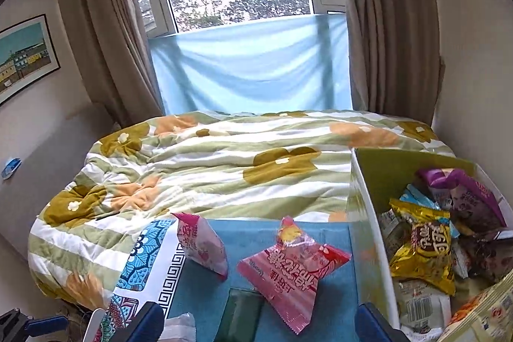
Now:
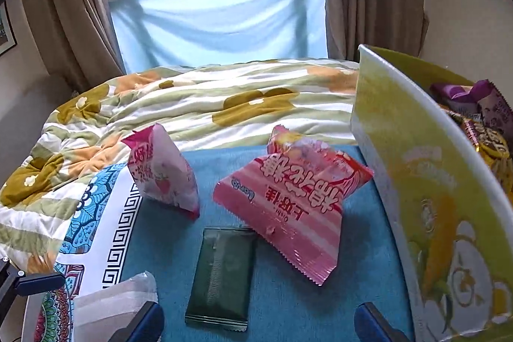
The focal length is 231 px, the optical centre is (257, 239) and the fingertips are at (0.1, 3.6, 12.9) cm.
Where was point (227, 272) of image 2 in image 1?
[242, 318]
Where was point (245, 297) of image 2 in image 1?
[252, 335]
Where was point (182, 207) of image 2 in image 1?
[216, 271]
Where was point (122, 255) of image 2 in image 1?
[170, 298]
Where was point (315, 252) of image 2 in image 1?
[297, 313]
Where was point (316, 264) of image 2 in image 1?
[297, 320]
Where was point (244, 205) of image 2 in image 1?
[256, 278]
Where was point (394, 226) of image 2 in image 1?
[359, 296]
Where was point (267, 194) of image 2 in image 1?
[271, 274]
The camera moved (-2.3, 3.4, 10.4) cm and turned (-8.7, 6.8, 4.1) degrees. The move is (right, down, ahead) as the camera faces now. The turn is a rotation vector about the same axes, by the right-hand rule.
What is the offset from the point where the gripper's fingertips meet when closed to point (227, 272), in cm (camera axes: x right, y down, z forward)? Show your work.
Match in image 1: (242, 318)
Lens distortion: too large to triangulate
Estimated depth ≈ 18.6 cm
Right of the camera = (x - centre x) · depth / focal length = (227 - 257) · 18.6 / 231 = -2.4 cm
Down from the camera = (y - centre y) · depth / focal length = (272 - 239) · 18.6 / 231 = 2.7 cm
Offset = (right, down, depth) - fingertips = (-2.4, 2.7, 18.6) - (0.1, 3.6, 12.9) = (-2.5, -0.9, 5.7) cm
Between the fingers? no
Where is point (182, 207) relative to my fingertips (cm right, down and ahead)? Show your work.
Match in image 1: (216, 271)
Lens distortion: too large to triangulate
Estimated depth ≈ 21.7 cm
Right of the camera ≈ -7.4 cm
Down from the camera ≈ -3.1 cm
Offset = (right, down, depth) - fingertips = (-7.4, -3.1, 21.7) - (0.1, 3.6, 12.9) = (-7.5, -6.7, 8.8) cm
Between the fingers? no
